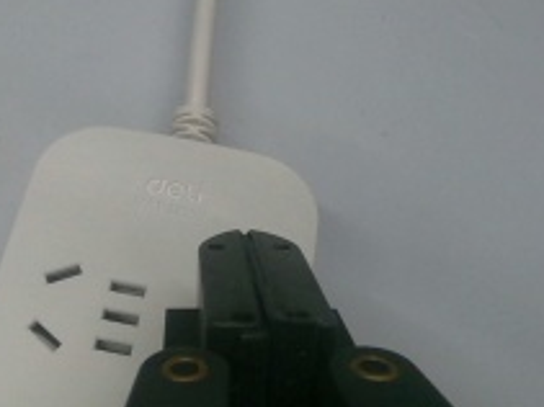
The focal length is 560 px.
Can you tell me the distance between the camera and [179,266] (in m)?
0.125

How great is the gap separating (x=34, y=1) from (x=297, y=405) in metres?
0.172

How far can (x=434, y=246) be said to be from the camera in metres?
0.175

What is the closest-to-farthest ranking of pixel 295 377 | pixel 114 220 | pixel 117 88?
pixel 295 377
pixel 114 220
pixel 117 88

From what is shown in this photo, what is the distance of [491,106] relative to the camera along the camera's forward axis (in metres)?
0.205

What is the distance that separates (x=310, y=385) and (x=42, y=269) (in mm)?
71

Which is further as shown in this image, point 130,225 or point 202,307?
point 130,225

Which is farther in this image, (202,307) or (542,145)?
(542,145)

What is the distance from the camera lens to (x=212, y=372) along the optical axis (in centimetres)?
6.9

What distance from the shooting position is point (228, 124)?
0.591 feet

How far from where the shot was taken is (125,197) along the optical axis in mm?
131

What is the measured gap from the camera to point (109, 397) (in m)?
0.109

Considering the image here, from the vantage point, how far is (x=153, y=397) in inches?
2.48

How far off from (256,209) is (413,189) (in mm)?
66

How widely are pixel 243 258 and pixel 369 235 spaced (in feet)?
0.279

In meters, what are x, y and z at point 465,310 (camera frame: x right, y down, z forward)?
(0.054, 0.031, 0.167)

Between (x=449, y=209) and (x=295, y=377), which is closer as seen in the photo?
(x=295, y=377)

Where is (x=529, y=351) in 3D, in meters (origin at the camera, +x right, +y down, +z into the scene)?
(0.070, 0.042, 0.165)

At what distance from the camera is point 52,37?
0.599 feet

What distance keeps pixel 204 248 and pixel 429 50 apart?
145 mm

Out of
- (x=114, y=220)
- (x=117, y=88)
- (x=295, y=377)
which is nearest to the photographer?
(x=295, y=377)

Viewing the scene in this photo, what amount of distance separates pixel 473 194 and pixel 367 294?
5.1 cm

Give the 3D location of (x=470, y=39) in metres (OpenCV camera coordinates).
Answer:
(0.069, -0.058, 0.217)
